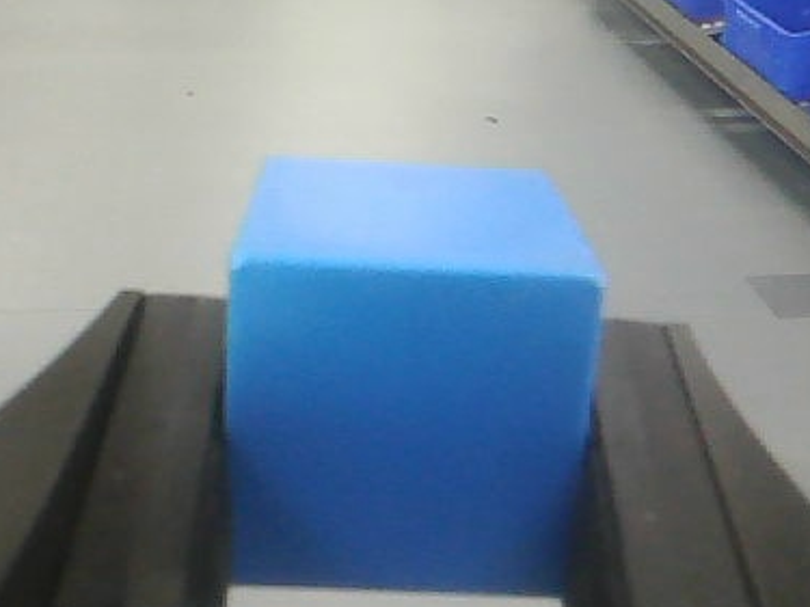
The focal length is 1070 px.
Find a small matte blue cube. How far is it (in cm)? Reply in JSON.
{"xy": [415, 331], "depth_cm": 9.3}
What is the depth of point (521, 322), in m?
0.093
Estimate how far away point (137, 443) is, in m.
0.092
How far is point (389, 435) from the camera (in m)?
0.098
